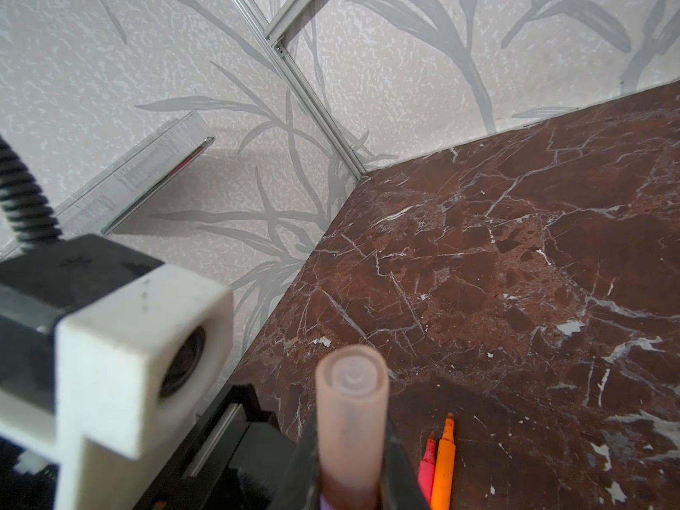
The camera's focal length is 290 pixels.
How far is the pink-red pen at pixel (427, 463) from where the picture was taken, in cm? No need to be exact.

27 cm

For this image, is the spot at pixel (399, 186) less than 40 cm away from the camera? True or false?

False

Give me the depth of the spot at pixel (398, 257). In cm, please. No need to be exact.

51 cm

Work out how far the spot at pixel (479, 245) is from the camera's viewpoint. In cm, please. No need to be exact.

41 cm

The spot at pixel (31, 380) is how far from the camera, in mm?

63 mm

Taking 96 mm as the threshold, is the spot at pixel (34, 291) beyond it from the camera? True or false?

False

